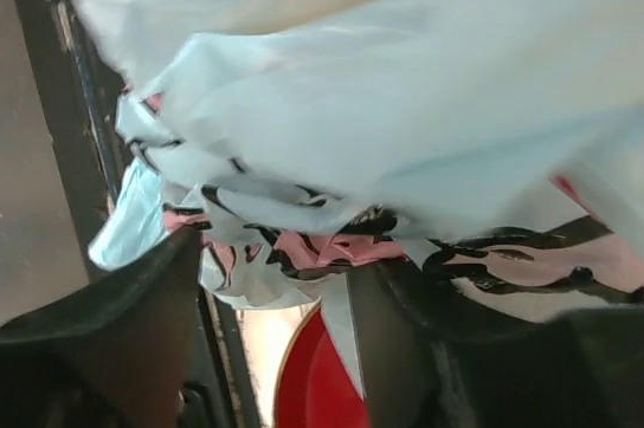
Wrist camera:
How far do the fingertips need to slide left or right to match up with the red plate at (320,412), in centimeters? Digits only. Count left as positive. -2.5
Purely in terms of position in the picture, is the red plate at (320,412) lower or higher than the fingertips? lower
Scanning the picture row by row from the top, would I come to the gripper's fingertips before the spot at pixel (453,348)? yes
